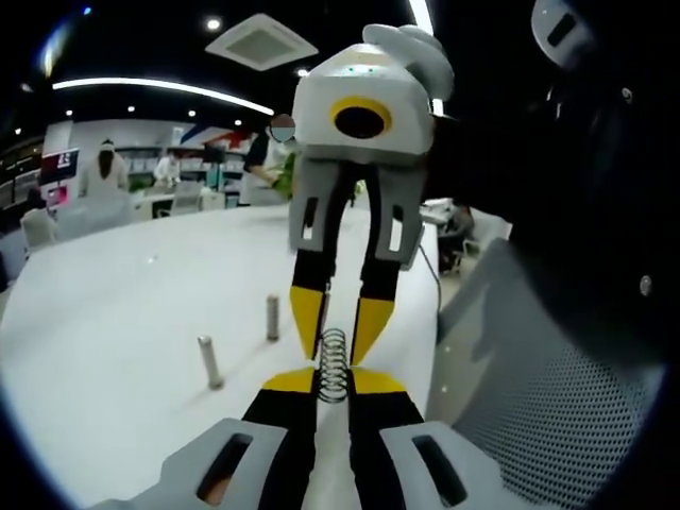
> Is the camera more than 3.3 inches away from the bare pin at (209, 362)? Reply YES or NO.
YES
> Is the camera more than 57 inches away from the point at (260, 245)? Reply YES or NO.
NO
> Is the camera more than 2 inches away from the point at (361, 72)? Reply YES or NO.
YES
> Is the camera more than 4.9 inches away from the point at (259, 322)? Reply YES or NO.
YES
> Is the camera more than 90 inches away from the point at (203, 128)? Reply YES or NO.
YES
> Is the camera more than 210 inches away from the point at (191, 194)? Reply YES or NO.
NO
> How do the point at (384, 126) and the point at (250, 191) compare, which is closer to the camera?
The point at (384, 126)
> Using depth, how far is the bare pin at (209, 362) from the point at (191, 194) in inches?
127.9 inches
